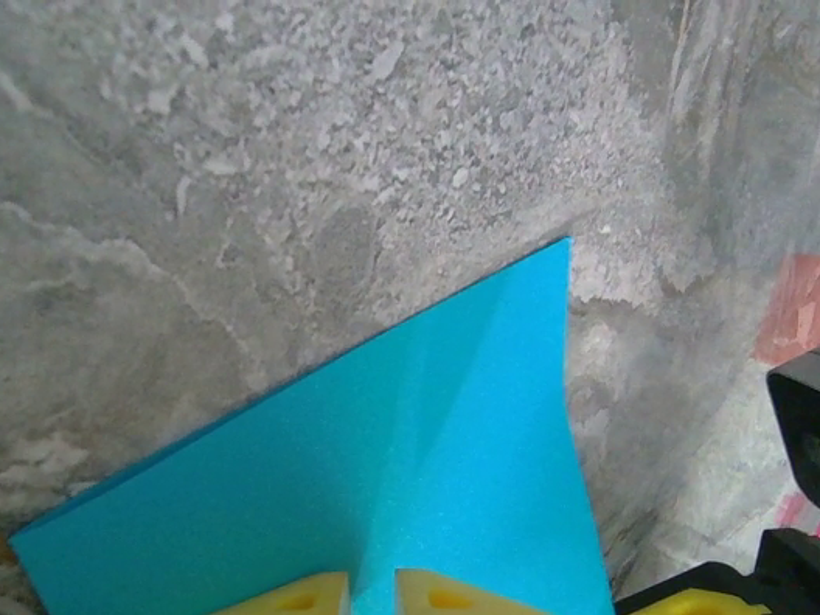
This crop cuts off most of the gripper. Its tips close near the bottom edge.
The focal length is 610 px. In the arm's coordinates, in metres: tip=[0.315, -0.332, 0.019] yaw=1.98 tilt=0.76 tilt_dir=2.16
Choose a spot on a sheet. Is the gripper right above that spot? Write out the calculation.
Sheet: at (367, 451)
Where the gripper would land: (358, 597)
Gap right in the picture: about 0.002 m
Gap up in the picture: about 0.024 m
Picture right, in the arm's axes = (cos(yaw), sin(yaw)) = (cos(1.98), sin(1.98)) = (-0.398, 0.917)
Picture up, in the arm's axes = (-sin(yaw), cos(yaw)) = (-0.917, -0.398)
Move = gap right * picture right + gap up * picture up = 0.002 * (-0.398, 0.917) + 0.024 * (-0.917, -0.398) = (-0.023, -0.008) m
New position = tip + move = (0.315, -0.332) + (-0.023, -0.008) = (0.292, -0.340) m
Distance to move = sqrt((-0.023)^2 + (-0.008)^2) = 0.024 m
Lined up (within 0.02 m)? 0.024 >= 0.02, so no
